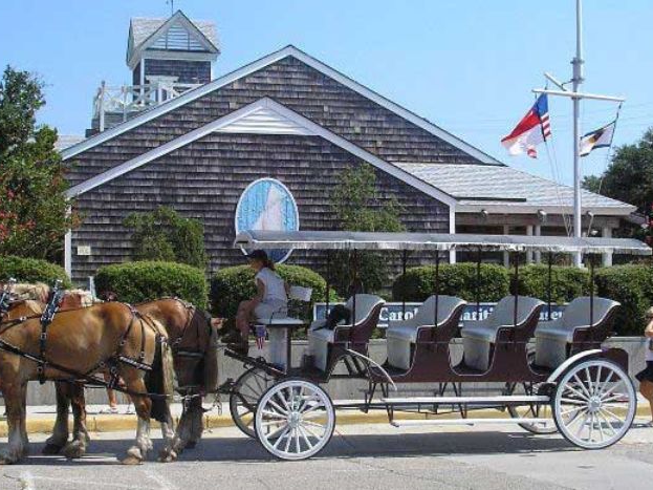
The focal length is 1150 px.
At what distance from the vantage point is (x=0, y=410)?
16136 millimetres

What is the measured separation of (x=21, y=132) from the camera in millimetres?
21599

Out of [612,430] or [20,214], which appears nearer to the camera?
[612,430]

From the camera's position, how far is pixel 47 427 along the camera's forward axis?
14.4 m

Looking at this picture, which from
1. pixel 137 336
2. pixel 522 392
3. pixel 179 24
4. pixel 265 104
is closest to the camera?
pixel 137 336

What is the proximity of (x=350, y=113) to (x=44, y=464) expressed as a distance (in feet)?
63.0

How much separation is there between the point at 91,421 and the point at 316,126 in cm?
1295

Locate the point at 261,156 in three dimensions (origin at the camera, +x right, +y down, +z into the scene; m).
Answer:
(-1.47, -2.00, 26.07)

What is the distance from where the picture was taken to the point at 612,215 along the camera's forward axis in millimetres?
28135

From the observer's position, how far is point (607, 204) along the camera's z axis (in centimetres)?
2804

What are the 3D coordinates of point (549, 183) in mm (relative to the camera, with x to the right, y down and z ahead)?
(5767, -1598, 29847)

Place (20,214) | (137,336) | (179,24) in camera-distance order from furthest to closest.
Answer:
1. (179,24)
2. (20,214)
3. (137,336)

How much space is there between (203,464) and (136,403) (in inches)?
36.9

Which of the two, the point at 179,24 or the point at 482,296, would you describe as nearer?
the point at 482,296

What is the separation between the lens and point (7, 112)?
21.3 metres

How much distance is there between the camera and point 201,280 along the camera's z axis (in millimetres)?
19589

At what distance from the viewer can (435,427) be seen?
15107mm

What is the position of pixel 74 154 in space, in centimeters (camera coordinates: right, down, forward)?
(-563, -202, 2565)

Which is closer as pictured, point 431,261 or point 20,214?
point 20,214

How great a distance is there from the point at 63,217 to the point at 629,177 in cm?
3437

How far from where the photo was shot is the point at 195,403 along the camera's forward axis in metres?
12.6

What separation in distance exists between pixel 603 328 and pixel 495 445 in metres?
1.85

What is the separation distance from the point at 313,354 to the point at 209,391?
4.15 feet
